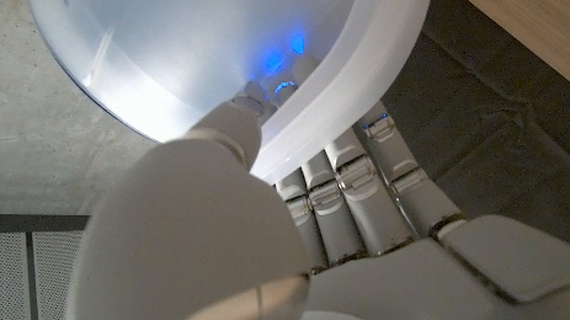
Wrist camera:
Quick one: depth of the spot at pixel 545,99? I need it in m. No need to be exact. roughly 0.43 m
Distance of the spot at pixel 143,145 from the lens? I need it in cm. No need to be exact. roughly 126 cm
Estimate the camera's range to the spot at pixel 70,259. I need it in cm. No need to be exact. roughly 123 cm
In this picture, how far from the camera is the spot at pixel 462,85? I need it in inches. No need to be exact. roughly 21 in
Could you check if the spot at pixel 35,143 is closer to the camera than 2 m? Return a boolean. true
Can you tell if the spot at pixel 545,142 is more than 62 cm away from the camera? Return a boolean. false
